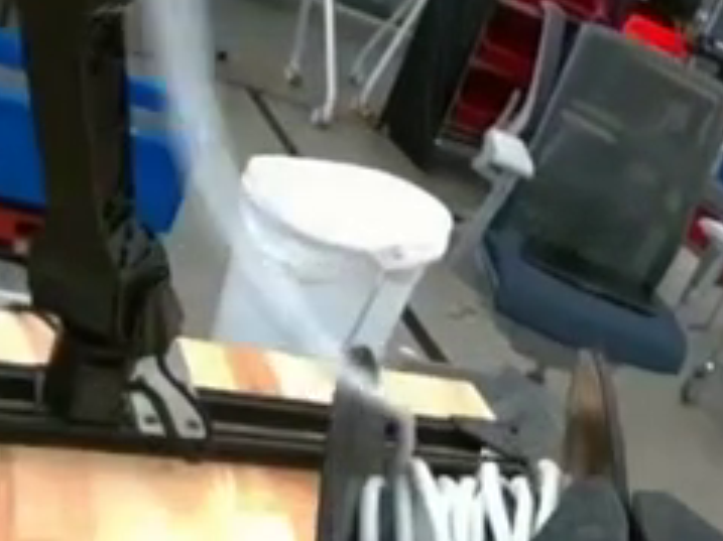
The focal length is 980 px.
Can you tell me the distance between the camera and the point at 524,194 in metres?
2.493

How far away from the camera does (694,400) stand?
344.3 centimetres

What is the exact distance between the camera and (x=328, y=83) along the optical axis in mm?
5139

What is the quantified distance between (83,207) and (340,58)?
483.3 cm

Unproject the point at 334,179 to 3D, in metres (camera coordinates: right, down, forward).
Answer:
(-0.045, -0.180, 2.058)

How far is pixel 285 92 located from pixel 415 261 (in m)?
3.267

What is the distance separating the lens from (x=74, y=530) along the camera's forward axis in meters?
0.633

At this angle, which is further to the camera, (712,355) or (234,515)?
(712,355)

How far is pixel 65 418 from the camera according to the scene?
708 mm

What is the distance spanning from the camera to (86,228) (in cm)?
61.7

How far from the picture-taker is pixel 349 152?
4583 millimetres

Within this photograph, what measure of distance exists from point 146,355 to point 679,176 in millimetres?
2075

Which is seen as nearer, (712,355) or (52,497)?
(52,497)

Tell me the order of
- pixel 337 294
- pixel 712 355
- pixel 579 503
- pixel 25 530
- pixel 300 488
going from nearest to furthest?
pixel 579 503, pixel 25 530, pixel 300 488, pixel 337 294, pixel 712 355

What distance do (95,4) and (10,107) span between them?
5.279ft

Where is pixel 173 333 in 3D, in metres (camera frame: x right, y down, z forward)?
(-0.128, 0.047, 0.725)

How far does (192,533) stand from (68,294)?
17.4cm

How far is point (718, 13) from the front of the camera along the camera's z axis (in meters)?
4.853

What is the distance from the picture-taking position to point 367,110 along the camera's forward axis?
5.227m

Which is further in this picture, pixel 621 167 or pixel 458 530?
pixel 621 167

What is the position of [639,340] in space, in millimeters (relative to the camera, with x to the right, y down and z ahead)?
(653, 161, 2226)

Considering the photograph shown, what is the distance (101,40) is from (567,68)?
6.852 ft

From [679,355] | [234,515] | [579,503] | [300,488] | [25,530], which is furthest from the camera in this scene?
[679,355]
